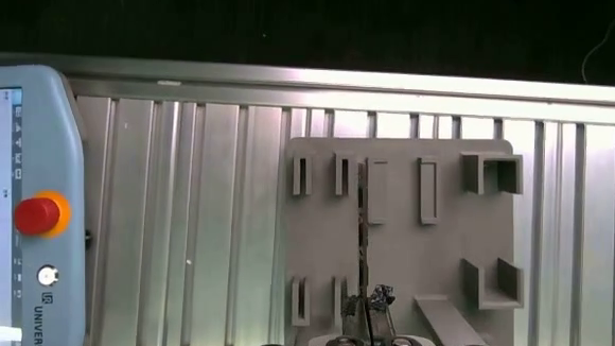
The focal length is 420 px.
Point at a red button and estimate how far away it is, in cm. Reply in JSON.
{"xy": [36, 215], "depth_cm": 31.8}
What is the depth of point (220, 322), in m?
0.378
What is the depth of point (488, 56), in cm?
119.6
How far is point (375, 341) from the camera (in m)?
0.126
